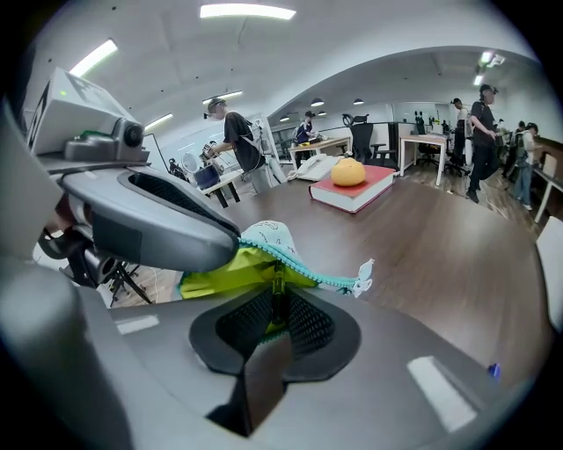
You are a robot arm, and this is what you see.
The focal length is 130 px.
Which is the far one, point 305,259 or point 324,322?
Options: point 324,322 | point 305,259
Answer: point 305,259
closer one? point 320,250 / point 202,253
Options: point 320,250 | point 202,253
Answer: point 202,253
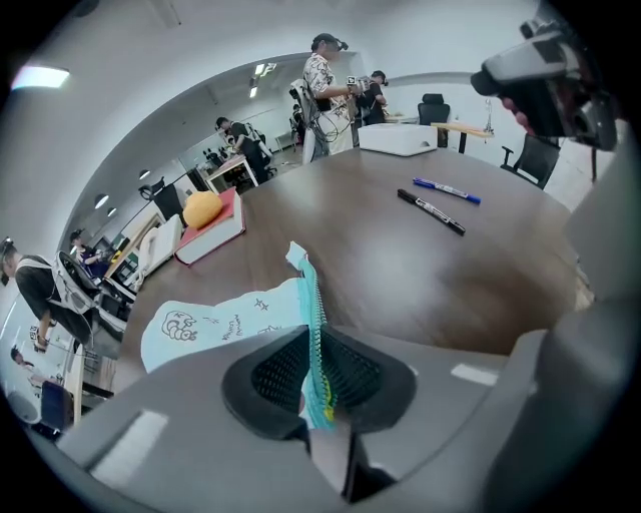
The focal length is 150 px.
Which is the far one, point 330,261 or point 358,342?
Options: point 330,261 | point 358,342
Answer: point 330,261
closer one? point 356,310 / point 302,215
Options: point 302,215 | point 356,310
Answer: point 356,310
